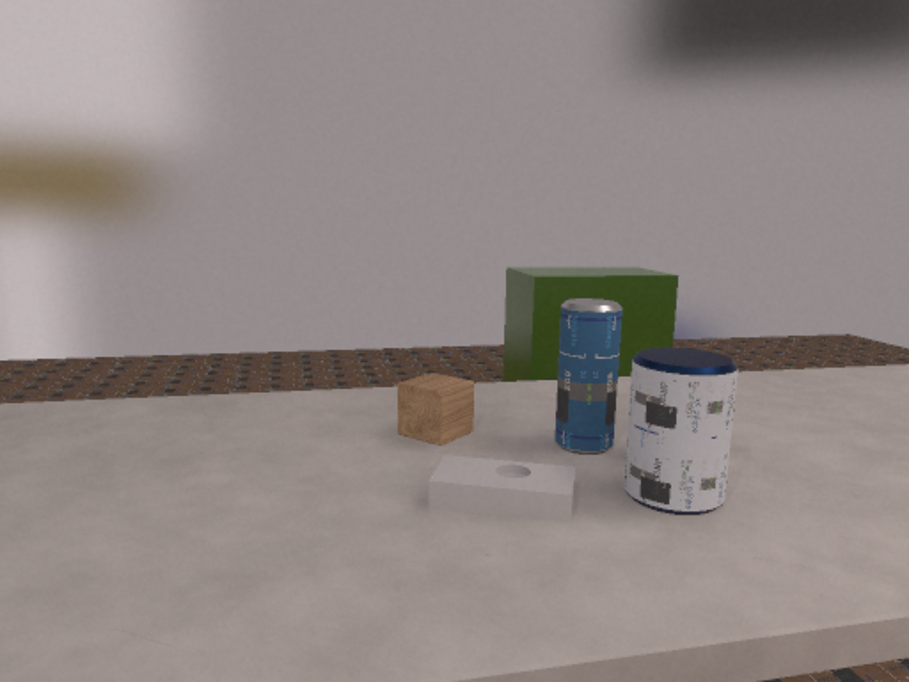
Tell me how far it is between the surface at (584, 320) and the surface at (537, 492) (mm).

172 millimetres.

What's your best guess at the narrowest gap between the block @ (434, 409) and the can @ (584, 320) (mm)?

80 millimetres.

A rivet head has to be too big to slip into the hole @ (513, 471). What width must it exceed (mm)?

27 millimetres.

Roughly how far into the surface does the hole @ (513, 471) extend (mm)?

7 millimetres.

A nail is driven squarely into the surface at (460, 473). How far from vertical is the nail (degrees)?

0 degrees.

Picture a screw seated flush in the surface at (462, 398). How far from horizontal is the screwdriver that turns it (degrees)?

0 degrees.

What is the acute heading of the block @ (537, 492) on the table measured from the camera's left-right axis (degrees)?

11 degrees.

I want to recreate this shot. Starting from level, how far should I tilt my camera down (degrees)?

11 degrees.

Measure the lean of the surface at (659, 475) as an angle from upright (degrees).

0 degrees.

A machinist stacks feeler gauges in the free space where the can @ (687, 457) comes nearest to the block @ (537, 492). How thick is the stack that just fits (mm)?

39 millimetres.

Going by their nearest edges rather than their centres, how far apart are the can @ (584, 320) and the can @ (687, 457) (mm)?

57 millimetres.

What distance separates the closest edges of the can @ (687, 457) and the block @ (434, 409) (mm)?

169 millimetres.

